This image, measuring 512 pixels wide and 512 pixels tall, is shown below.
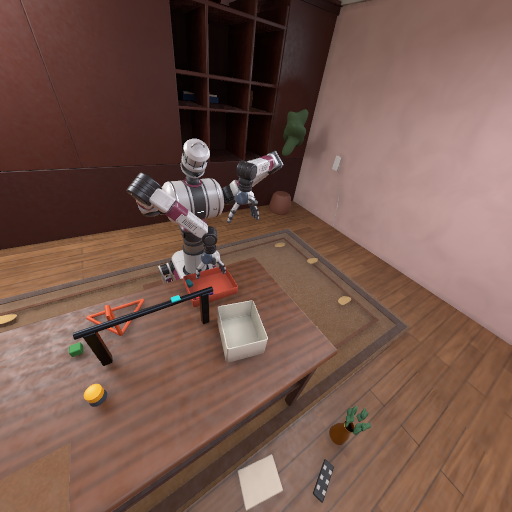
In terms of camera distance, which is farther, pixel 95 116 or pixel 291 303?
pixel 95 116

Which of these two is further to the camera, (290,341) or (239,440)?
(239,440)

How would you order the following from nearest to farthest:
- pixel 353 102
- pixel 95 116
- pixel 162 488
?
pixel 162 488 → pixel 95 116 → pixel 353 102

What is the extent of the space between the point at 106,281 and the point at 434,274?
144.64 inches

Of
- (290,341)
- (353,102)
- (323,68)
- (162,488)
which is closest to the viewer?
(290,341)

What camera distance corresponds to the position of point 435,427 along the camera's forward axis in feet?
4.991

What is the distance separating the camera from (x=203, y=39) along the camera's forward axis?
227.1 cm

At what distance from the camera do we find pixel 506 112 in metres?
1.827

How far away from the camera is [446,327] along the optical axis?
2.244m

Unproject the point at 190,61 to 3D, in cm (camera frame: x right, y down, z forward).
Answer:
(-81.5, -241.9, 266.6)

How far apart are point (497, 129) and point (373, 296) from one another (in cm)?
185.7

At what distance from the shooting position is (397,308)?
237.2 centimetres

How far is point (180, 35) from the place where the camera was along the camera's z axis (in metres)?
2.563

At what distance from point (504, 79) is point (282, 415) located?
10.490 ft

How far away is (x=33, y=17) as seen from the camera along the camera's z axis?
64.56 inches

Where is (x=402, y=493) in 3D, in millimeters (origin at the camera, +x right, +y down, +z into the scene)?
(849, 1376, 1242)

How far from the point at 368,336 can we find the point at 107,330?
206.7cm

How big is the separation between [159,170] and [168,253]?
3.505 ft

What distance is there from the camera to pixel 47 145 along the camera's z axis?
2.075 m

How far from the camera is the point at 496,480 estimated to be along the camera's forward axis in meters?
1.336

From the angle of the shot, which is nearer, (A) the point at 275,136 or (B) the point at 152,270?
(B) the point at 152,270

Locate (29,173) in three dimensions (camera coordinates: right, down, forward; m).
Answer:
(-2.242, -0.817, 2.122)

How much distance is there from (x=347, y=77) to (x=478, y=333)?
3424mm
